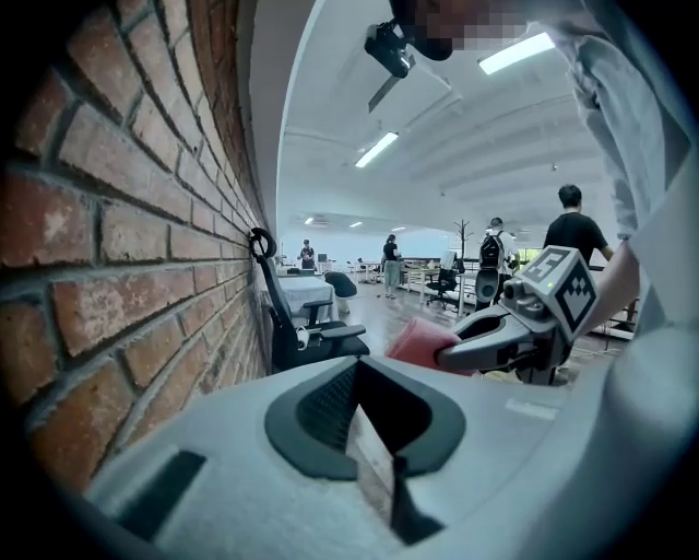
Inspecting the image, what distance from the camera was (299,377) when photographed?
0.245ft

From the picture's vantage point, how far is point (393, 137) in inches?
83.16

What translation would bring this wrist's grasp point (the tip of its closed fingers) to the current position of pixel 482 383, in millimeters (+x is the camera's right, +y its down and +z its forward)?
(49, -8, -54)

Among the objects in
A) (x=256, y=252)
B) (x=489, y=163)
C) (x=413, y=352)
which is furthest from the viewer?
(x=489, y=163)

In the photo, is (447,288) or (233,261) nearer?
(233,261)

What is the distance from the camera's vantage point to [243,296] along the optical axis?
0.60 m

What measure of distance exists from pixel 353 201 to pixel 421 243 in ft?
8.31

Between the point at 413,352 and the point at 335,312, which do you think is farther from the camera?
the point at 335,312

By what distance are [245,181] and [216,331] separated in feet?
2.12

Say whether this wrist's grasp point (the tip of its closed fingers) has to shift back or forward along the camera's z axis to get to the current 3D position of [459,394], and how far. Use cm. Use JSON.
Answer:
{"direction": "back", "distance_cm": 5.7}

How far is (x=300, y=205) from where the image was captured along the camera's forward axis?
3550 millimetres

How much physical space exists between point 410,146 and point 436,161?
2.719 ft

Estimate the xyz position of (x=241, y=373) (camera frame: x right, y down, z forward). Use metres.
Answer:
(-0.357, 0.290, 0.420)

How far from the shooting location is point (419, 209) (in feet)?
13.98

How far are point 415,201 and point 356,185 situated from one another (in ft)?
5.65

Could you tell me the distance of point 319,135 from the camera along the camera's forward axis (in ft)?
7.14

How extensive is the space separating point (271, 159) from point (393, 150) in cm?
345.5

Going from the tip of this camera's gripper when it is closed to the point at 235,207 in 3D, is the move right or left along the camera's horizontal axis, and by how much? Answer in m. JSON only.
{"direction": "left", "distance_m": 0.433}

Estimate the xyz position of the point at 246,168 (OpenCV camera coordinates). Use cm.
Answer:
(-47.5, -49.3, 55.7)

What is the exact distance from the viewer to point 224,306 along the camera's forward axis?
1.227 feet

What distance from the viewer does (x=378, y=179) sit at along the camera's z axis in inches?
147.27

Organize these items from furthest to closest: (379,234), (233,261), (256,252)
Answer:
(379,234) > (256,252) > (233,261)

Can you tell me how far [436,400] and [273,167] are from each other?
93.6 cm

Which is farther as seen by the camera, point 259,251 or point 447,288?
point 447,288

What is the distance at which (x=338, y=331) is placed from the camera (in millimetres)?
809

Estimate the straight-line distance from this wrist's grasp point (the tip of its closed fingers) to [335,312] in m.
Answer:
1.38

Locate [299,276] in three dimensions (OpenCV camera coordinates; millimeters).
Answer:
(-794, -82, 2290)
